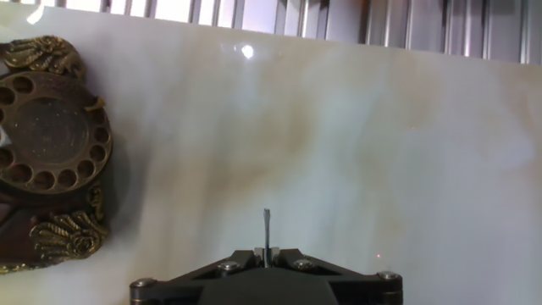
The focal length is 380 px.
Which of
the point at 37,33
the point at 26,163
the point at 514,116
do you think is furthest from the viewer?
the point at 514,116

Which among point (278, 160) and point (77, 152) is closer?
point (77, 152)

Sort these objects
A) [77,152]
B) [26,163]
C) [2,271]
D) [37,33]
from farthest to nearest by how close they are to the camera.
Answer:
[37,33] → [2,271] → [77,152] → [26,163]

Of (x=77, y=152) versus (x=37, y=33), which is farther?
(x=37, y=33)

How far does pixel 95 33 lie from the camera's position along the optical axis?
0.346 m

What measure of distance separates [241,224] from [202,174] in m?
0.056

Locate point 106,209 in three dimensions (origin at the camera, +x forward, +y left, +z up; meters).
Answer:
(0.332, 0.145, -0.053)

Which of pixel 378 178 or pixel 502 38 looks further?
pixel 502 38

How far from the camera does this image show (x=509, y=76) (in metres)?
0.371

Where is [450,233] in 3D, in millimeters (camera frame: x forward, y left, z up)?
(353, -163, -78)

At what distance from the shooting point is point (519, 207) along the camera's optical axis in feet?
1.180

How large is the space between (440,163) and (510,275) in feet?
0.396

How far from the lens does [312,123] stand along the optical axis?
1.158 feet

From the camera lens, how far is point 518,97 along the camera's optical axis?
1.212ft

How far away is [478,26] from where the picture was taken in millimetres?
376

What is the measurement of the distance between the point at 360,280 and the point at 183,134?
10.16 inches

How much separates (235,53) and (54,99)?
15.7cm

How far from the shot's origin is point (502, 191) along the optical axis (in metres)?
0.360

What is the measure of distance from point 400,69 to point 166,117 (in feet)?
0.729

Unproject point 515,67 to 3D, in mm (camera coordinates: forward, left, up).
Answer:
(372, -234, 79)

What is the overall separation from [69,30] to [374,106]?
0.938 feet

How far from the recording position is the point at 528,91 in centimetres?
37.1

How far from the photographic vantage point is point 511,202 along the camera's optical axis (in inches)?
14.14
